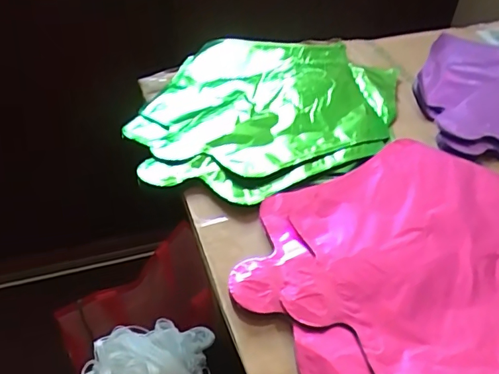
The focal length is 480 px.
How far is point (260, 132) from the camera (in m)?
0.480
